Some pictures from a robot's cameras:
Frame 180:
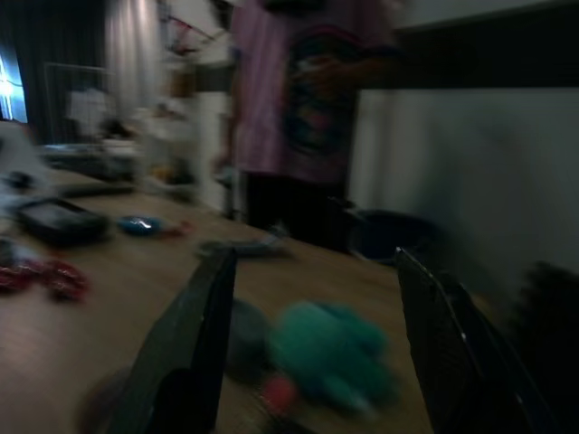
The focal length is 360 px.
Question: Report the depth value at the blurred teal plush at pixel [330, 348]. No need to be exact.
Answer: 12 inches

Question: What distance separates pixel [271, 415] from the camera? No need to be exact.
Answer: 11 inches

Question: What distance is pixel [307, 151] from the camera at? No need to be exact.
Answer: 43 inches

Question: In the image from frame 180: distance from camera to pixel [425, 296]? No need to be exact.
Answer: 4 inches

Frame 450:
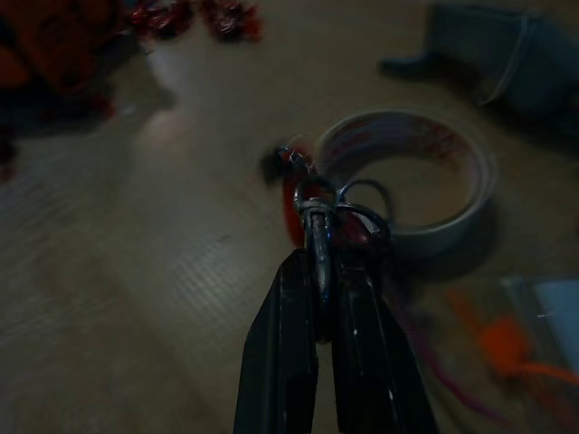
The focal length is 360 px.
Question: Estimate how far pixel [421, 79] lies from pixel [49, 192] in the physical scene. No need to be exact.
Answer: 10 inches

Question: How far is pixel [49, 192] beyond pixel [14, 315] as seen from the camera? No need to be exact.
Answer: 2 inches

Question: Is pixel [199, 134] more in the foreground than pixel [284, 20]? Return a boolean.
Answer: true

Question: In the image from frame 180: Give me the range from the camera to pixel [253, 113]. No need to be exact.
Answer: 44 inches

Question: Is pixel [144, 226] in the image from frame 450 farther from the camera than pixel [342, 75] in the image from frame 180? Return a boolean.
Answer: false

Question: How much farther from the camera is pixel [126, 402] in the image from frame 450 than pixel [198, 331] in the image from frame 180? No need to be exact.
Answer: 3 inches

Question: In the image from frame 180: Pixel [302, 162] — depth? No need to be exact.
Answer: 43 inches

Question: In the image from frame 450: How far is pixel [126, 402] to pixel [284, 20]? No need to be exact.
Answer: 12 inches

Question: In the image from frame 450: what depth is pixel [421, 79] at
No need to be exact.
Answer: 10 inches

